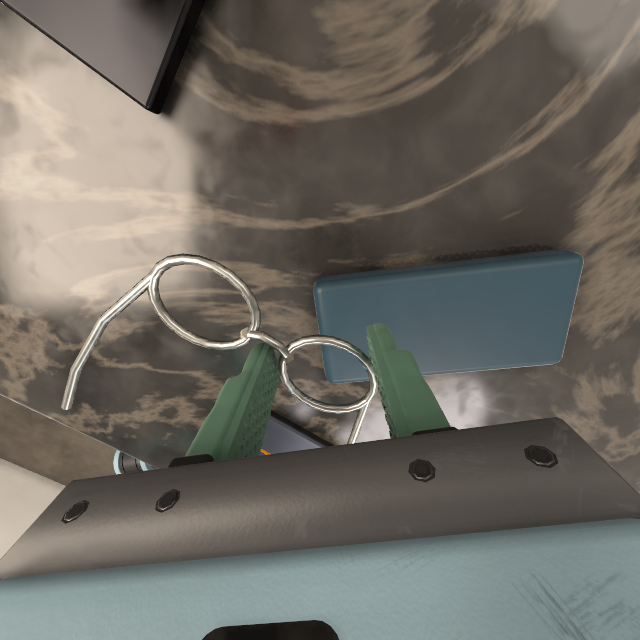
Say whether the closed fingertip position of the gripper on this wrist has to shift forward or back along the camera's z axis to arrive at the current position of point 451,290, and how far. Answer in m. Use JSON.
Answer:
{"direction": "forward", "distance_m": 0.067}

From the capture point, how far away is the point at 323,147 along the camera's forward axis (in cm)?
20.9

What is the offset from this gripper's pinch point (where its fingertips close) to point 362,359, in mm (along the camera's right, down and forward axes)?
(20, 4, -6)

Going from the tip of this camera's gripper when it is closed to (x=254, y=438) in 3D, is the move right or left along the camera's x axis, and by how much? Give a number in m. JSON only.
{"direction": "left", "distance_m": 0.024}

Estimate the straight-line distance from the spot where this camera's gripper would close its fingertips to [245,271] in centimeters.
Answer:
12.7

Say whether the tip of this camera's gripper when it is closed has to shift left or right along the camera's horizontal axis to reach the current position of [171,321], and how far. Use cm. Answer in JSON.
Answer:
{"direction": "left", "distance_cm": 7.5}

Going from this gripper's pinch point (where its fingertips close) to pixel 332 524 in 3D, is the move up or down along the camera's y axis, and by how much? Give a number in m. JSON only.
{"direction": "down", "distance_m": 0.018}

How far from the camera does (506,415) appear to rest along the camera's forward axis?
0.297 metres

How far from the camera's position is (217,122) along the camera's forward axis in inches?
8.05

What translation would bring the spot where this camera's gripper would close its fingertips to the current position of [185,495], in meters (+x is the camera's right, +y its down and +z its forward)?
(-0.028, 0.020, -0.093)

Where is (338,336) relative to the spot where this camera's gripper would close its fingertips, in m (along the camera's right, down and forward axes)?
(0.014, -0.002, 0.084)

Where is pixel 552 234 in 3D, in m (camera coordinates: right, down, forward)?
(0.182, -0.067, 0.228)

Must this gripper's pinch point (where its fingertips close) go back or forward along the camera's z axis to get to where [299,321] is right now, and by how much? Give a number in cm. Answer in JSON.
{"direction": "forward", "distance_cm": 11.1}

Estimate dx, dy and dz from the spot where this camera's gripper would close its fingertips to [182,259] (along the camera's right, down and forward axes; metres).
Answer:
(-0.062, -0.043, -0.023)

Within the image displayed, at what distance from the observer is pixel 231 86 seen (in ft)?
0.644

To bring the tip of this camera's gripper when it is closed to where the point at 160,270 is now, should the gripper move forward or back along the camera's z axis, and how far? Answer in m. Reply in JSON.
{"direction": "back", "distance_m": 0.019}

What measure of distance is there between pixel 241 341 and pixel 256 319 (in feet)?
0.051

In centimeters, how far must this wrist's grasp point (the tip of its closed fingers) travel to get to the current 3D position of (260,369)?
3.7

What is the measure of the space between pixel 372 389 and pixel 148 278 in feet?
0.401

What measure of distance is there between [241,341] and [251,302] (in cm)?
2.3
